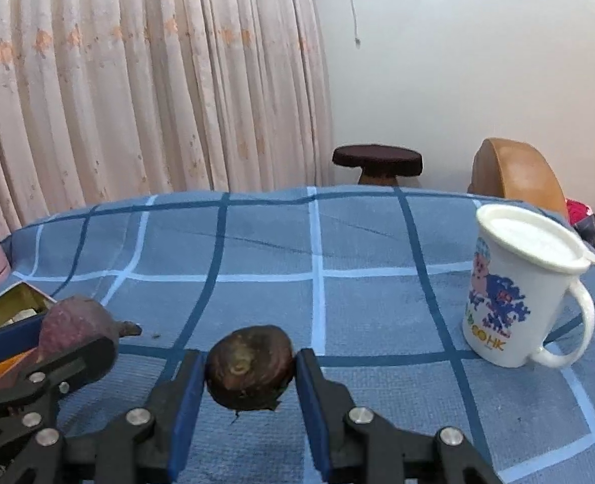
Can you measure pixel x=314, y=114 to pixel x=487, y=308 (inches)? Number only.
89.3
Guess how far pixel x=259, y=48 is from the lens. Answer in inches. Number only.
64.9
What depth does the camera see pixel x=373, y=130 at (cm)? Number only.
232.8
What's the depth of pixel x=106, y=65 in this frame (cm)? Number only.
92.5
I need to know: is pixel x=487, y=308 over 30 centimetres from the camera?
nope
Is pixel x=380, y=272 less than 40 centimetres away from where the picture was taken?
yep
